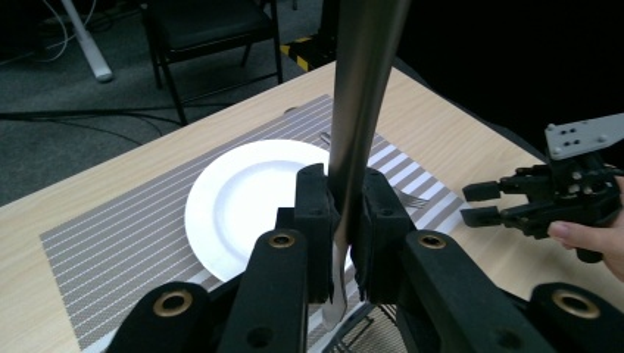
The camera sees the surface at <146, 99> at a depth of 144.7 cm.
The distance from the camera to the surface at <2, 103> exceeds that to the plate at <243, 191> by 94.4 cm.
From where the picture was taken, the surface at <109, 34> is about 175.5 cm away.
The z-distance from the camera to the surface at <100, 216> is 38.2 cm.
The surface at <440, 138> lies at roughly 51.8 cm from the camera.
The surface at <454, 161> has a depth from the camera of 49.2 cm.
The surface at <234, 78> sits 155.1 cm from the camera.
